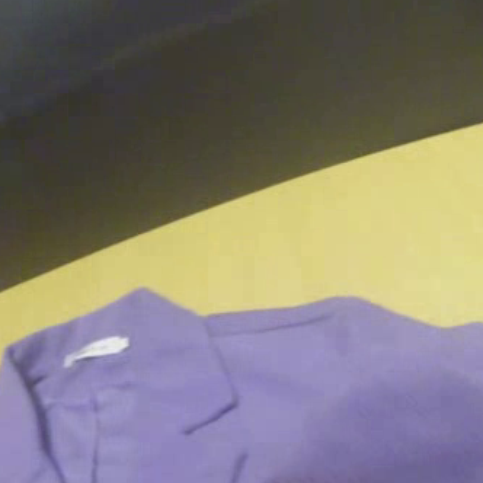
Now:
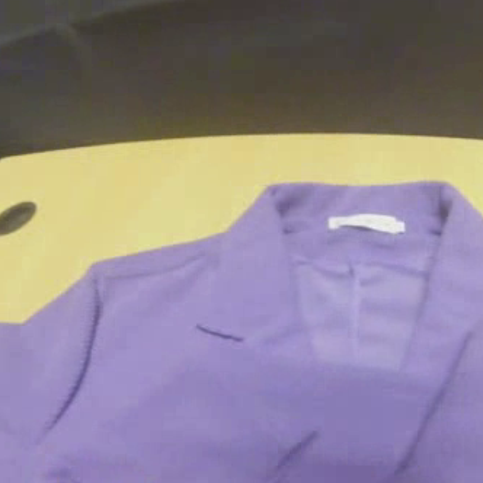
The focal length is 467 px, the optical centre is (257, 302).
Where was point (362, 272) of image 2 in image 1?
[100, 398]
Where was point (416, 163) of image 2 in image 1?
[151, 261]
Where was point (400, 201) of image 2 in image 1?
[119, 319]
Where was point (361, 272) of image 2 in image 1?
[99, 398]
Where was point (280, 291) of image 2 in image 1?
[31, 436]
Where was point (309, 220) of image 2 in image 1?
[53, 363]
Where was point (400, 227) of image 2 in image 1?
[124, 344]
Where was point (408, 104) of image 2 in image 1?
[128, 203]
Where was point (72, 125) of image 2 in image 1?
out of view
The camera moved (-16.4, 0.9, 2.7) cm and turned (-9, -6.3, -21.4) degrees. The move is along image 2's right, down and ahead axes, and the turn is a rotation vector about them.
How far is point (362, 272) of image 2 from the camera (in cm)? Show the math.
Match in image 1: (100, 398)
Lens distortion: too large to triangulate
Depth by eye ≈ 31.4 cm
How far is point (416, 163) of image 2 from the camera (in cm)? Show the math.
Match in image 1: (151, 261)
Lens distortion: too large to triangulate
Depth by eye ≈ 39.6 cm
